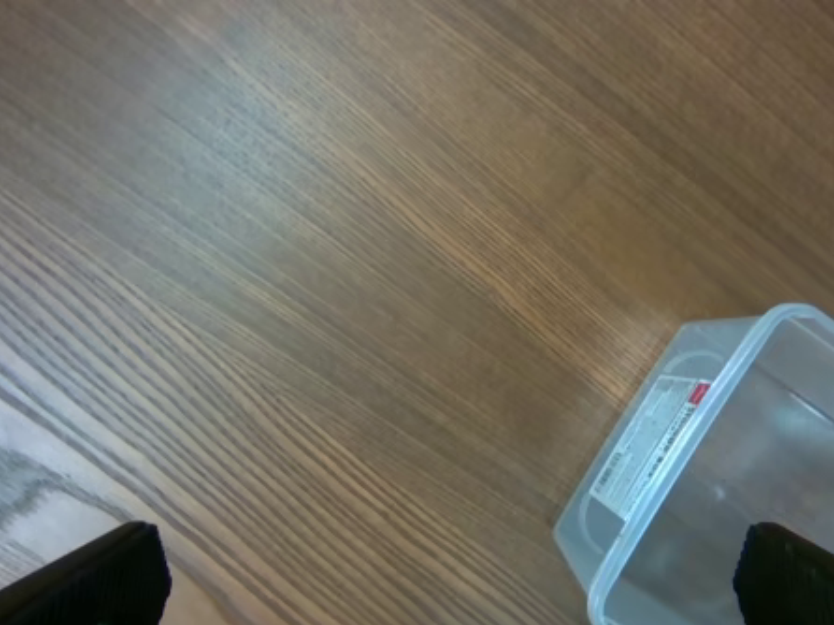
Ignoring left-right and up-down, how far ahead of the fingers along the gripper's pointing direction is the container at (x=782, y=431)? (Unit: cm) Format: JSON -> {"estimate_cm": 25.6}
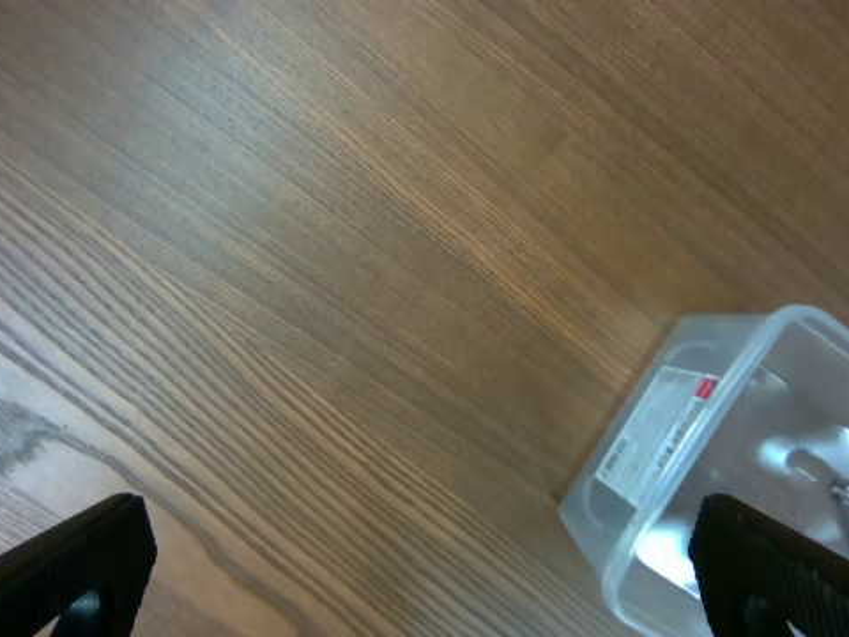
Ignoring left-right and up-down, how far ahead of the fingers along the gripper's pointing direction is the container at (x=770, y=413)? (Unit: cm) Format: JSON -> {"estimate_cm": 25.4}
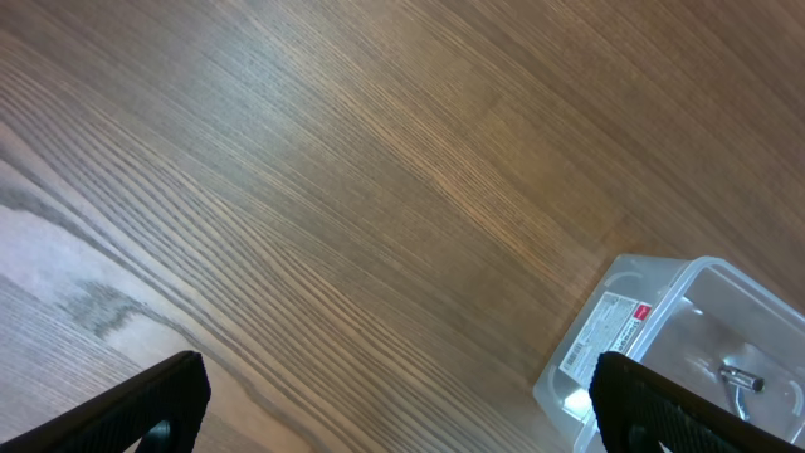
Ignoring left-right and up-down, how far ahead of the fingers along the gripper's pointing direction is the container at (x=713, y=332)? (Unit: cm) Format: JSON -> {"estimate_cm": 24.8}
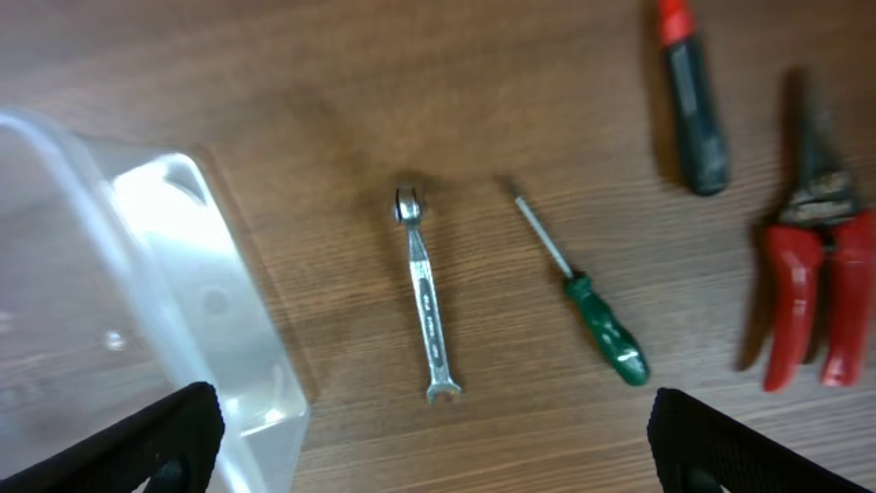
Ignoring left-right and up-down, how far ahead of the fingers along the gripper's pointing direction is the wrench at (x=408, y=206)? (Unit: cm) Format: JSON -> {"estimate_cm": 11.5}
